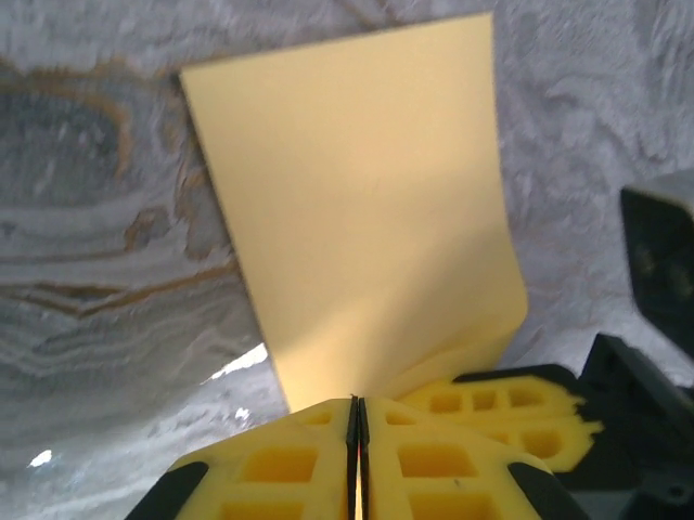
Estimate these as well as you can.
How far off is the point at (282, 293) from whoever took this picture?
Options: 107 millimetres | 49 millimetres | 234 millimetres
107 millimetres
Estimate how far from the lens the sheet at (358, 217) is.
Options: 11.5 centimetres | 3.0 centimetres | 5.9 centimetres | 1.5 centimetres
11.5 centimetres
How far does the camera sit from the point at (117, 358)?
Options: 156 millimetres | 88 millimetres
88 millimetres
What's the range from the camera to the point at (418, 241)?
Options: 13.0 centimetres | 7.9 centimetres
13.0 centimetres
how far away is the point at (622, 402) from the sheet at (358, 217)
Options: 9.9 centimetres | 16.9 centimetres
9.9 centimetres
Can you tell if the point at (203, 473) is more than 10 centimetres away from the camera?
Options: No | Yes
No
